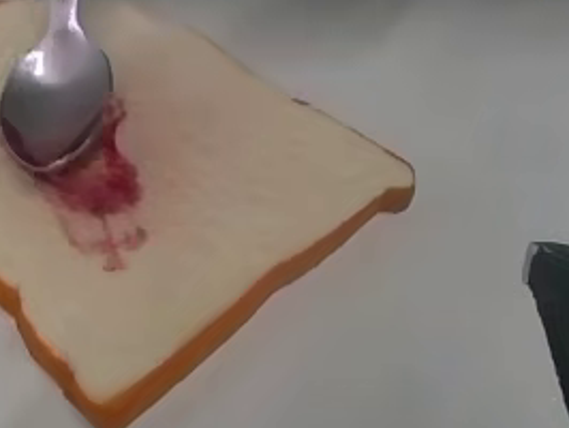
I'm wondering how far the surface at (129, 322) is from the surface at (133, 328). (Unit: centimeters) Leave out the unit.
0.2
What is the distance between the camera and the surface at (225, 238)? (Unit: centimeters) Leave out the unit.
21.1
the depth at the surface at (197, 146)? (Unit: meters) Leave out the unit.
0.232
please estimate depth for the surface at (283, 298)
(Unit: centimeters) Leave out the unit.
21.0
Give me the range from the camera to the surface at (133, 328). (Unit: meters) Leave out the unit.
0.190
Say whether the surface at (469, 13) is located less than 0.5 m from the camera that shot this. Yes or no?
Yes.
